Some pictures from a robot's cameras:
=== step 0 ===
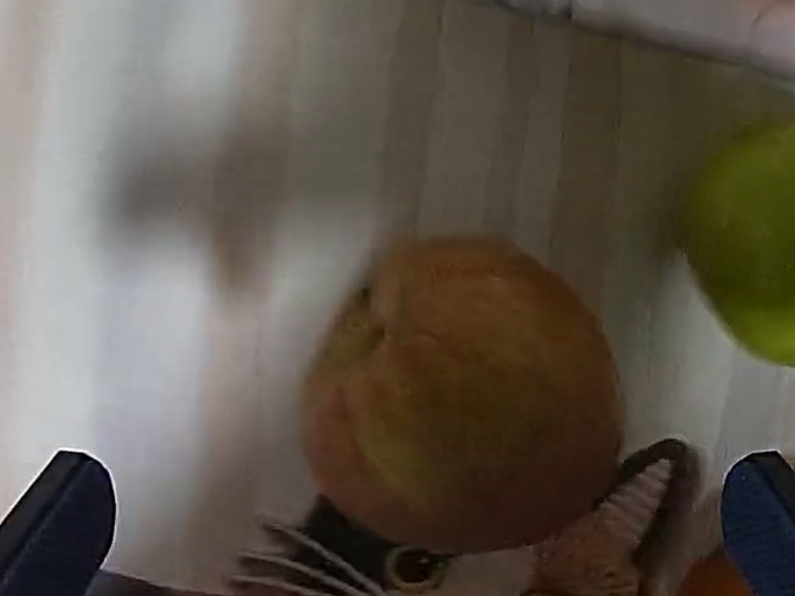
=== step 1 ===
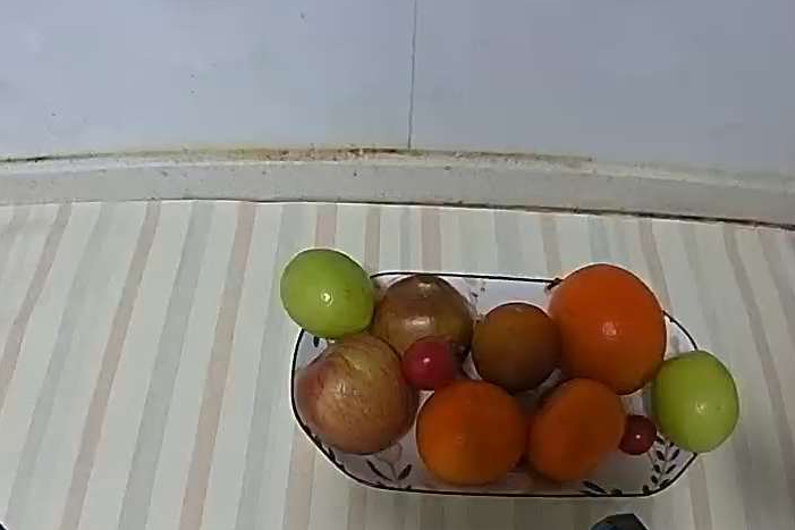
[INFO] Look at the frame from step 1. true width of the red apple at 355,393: 2.4 inches
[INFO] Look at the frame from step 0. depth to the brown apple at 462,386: 5.1 inches
